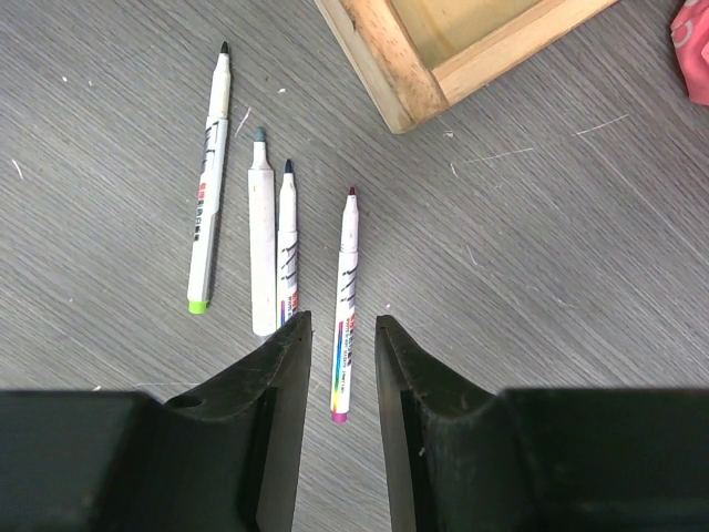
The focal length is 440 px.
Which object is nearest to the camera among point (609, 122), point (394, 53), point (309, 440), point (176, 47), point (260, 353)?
point (260, 353)

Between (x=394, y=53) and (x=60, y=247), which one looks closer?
(x=394, y=53)

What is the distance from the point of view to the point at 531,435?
0.106 feet

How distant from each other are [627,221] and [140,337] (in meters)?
0.278

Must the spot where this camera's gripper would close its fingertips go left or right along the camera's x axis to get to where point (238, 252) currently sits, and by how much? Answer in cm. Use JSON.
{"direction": "left", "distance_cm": 5.6}

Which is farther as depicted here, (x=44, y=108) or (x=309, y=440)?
(x=309, y=440)

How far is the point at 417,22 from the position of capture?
20.5cm

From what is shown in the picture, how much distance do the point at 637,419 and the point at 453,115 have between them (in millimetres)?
211

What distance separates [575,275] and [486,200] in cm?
6.9

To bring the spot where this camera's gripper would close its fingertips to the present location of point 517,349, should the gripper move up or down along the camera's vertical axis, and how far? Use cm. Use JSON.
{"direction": "down", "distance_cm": 2.8}

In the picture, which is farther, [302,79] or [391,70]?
[302,79]

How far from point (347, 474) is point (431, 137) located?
0.204 m

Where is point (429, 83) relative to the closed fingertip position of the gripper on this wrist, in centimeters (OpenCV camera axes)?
(3.3, -8.9, 1.6)

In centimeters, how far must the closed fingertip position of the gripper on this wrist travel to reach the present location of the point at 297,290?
8.8

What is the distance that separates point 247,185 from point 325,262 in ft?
0.186

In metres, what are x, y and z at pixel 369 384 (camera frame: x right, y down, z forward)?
(0.012, 0.066, 0.254)

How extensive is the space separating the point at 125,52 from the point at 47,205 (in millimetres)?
86

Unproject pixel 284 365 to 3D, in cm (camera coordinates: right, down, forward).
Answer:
(-1.4, 2.1, 9.6)

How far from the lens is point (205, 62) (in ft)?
0.683

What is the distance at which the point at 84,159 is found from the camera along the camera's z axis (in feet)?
0.707

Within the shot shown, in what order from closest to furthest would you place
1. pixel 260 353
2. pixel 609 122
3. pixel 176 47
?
pixel 260 353 → pixel 176 47 → pixel 609 122

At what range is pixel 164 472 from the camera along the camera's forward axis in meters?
0.040

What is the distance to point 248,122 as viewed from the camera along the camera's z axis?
0.216 m

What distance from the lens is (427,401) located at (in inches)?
2.91

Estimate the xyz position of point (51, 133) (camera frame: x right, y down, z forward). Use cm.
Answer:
(-14.6, -6.8, 21.2)

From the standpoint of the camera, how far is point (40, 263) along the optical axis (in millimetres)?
226

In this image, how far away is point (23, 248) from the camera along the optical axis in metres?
0.224
